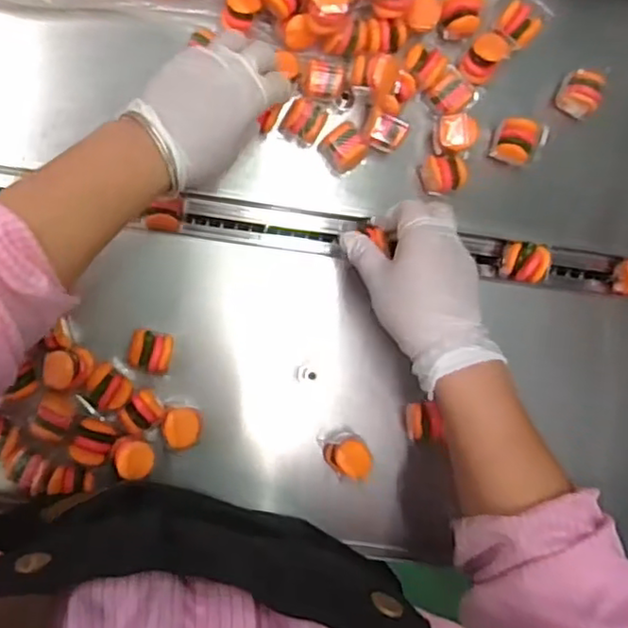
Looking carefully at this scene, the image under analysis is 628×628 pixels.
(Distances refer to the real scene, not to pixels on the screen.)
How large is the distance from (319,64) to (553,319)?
671 millimetres

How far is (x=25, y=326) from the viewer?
13.35 inches

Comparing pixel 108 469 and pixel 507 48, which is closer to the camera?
pixel 108 469

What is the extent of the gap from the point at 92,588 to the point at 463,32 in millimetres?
490

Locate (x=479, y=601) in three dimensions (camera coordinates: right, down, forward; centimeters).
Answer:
(10.0, 18.1, 44.6)

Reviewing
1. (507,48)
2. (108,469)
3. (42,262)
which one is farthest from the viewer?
(507,48)

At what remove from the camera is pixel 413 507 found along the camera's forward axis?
0.565 meters

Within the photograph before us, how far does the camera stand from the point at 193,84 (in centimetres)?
41.7

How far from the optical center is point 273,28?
525mm

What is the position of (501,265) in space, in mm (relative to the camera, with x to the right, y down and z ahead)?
(153, -44, 580)

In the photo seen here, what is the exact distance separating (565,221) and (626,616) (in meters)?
0.666

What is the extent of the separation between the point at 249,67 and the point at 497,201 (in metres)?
0.722

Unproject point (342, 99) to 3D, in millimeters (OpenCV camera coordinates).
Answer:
(20, -183, 548)

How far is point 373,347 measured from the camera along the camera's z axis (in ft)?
1.845

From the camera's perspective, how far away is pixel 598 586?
1.384 feet

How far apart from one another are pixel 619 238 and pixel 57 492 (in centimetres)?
75.5

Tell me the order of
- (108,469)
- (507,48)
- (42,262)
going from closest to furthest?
(42,262) → (108,469) → (507,48)

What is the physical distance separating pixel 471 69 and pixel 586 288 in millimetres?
223

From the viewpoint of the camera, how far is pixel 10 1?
0.470m

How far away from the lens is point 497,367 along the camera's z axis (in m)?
0.456

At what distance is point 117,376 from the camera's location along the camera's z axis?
486 millimetres

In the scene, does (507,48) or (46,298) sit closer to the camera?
(46,298)
